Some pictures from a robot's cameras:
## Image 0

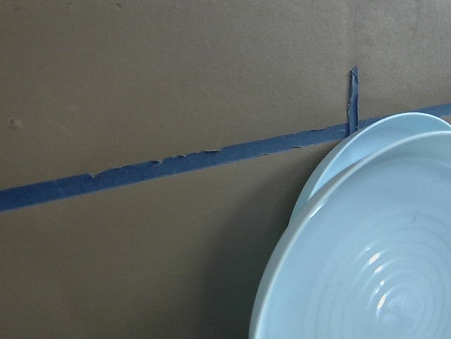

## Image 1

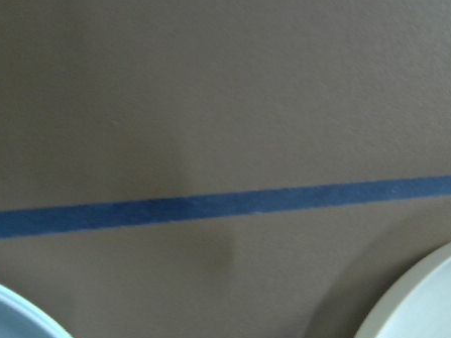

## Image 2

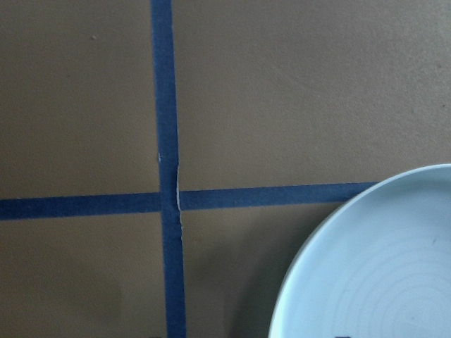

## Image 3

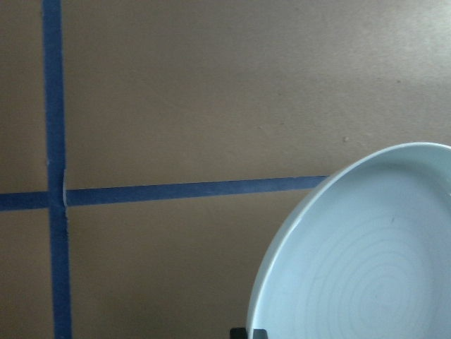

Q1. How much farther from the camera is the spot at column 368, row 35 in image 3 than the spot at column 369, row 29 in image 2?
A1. 3.3 inches

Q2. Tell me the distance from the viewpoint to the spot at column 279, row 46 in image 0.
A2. 9.1 inches

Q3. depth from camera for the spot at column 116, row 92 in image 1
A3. 6.6 inches

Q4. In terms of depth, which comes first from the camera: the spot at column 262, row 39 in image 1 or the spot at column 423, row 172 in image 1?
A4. the spot at column 262, row 39 in image 1

